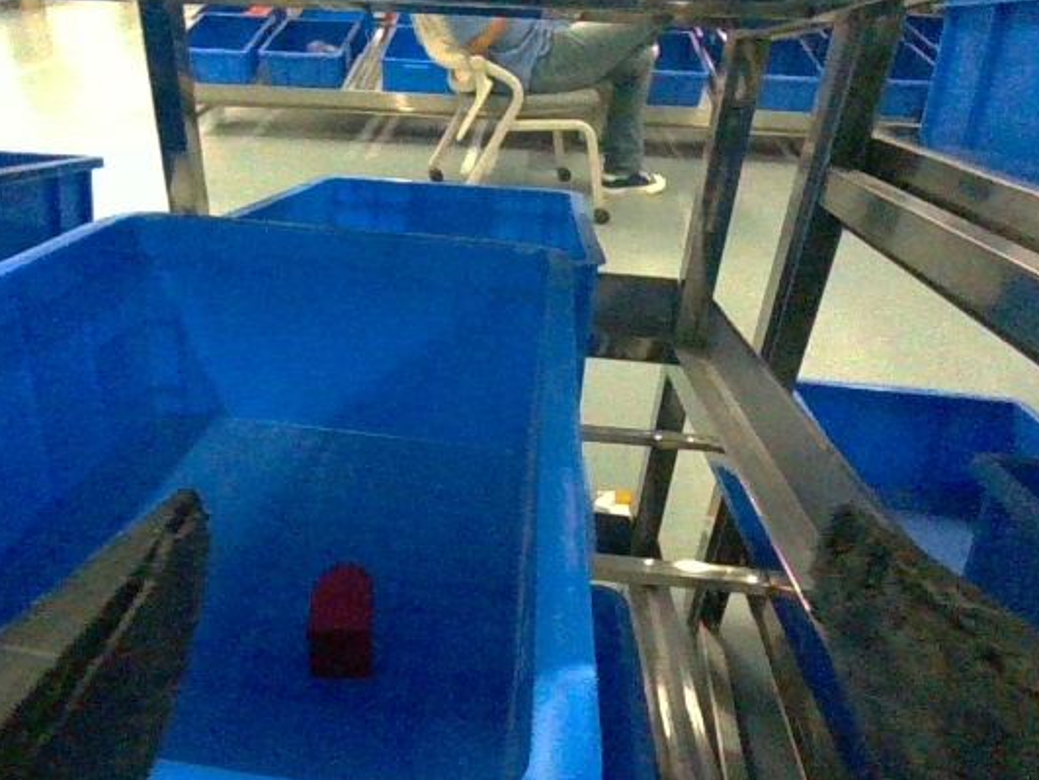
> From this photo, how wide is the small dark red plastic block?
a) 6.4 cm
b) 14.1 cm
c) 30.8 cm
d) 2.9 cm
d) 2.9 cm
> Please tell me the depth of the blue box at pixel (108, 335) as seen from the camera.
a) 13.8 cm
b) 54.1 cm
c) 27.3 cm
b) 54.1 cm
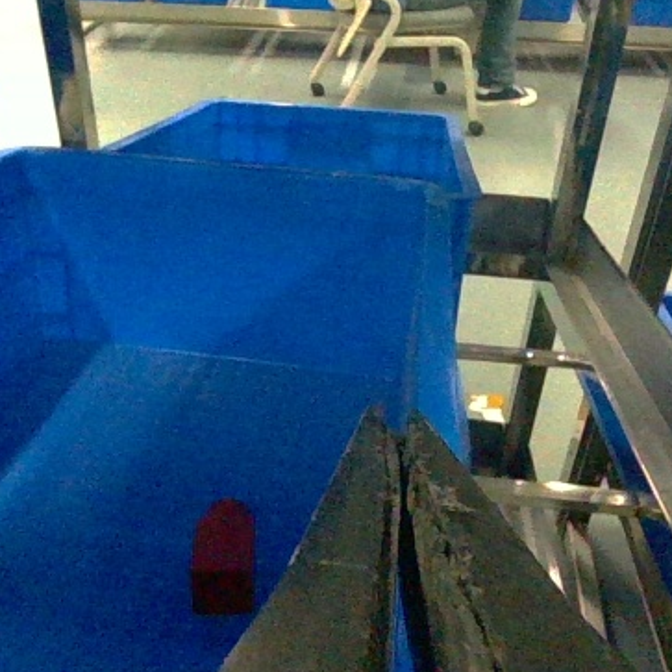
> Please tell me the depth of the small dark red plastic block as seen from the camera.
a) 155.8 cm
b) 75.6 cm
c) 36.6 cm
c) 36.6 cm
